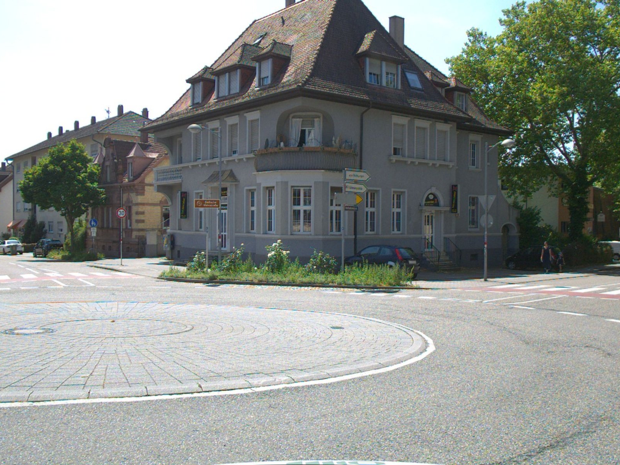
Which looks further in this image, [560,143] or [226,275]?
[560,143]

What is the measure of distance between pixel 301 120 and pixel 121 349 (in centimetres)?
2436

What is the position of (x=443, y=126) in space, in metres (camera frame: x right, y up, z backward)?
(7.66, 5.82, -36.08)

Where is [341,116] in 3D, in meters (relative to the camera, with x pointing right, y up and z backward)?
(1.54, 5.50, -30.99)

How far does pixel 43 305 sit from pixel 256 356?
788 cm

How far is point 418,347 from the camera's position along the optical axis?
28.6 feet

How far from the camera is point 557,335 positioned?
1058 cm

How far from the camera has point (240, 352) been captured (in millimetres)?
7820

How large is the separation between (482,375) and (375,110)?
87.7ft

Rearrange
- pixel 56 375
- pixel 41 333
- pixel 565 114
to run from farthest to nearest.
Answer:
pixel 565 114 > pixel 41 333 > pixel 56 375

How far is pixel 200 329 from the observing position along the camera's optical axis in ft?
33.4

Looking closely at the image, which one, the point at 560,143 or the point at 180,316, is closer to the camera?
the point at 180,316

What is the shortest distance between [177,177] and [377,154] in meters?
13.9

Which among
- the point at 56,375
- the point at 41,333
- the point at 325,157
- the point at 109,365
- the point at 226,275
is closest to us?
the point at 56,375

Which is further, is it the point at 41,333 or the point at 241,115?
the point at 241,115

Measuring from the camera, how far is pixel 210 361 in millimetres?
7135

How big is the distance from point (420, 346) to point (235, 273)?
14.5 metres

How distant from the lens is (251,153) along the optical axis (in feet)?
109

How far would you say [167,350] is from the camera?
788 centimetres

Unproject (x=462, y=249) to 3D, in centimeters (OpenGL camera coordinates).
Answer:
(965, -103, -3970)

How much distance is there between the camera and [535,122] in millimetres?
42659

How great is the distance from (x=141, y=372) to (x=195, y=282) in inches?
648

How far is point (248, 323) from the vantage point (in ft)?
37.0
